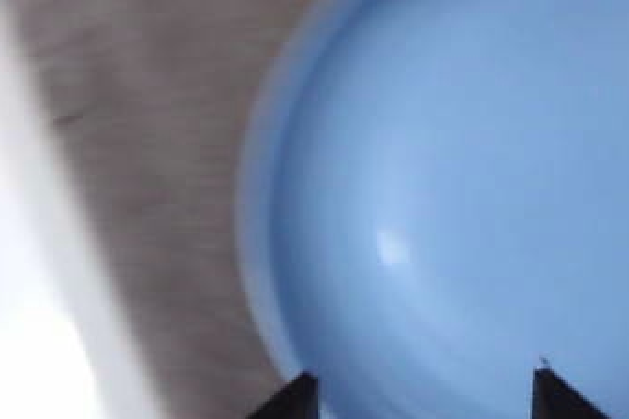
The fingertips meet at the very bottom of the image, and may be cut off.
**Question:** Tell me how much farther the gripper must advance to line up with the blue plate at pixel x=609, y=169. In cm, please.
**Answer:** 14.4 cm

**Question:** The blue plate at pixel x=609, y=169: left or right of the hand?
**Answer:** right

